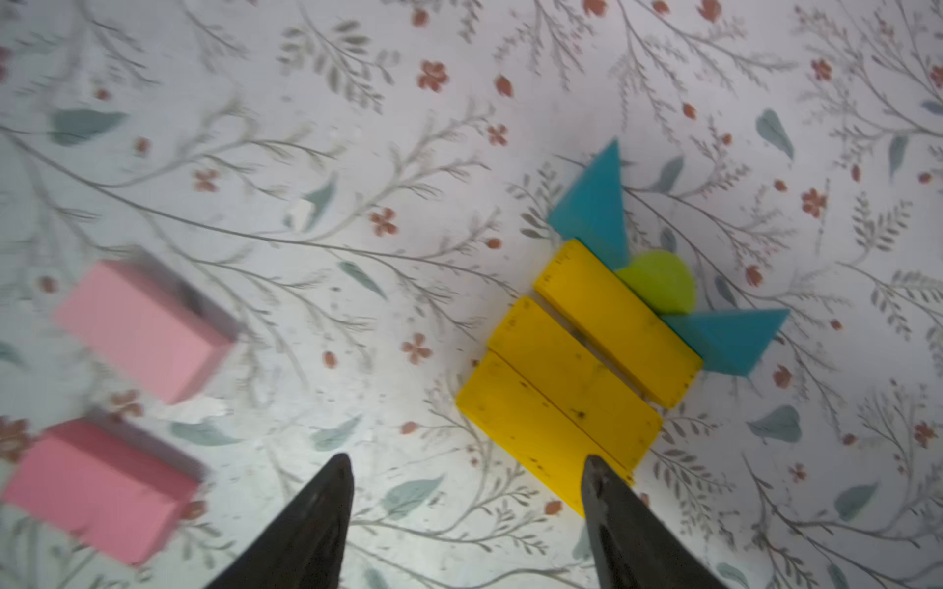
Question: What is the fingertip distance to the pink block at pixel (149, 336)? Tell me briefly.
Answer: Roughly 14.8 centimeters.

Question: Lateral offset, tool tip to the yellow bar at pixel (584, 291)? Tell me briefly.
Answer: Should be 5.7 centimeters right.

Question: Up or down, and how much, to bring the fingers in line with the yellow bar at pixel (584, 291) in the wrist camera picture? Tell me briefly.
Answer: Nudge it 1.4 centimeters up.

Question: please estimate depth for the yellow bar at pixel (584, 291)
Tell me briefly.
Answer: The depth is 16.5 centimeters.

